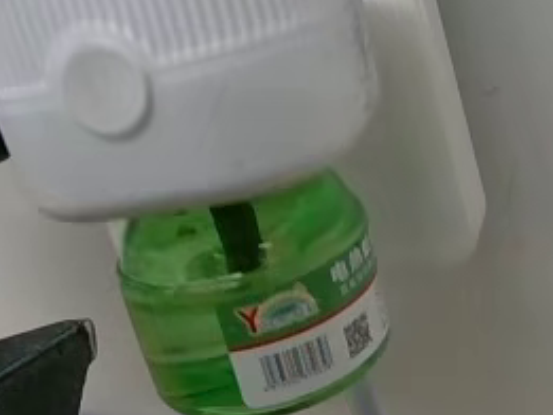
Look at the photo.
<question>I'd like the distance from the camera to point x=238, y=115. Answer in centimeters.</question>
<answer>10.1cm</answer>
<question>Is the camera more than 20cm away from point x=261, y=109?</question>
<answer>no</answer>
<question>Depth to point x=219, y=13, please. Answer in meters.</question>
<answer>0.097m</answer>
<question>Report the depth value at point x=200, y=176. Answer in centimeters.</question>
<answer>10.4cm</answer>
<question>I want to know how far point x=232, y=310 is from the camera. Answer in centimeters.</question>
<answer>13.5cm</answer>
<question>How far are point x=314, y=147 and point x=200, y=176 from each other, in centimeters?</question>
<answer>1.5cm</answer>
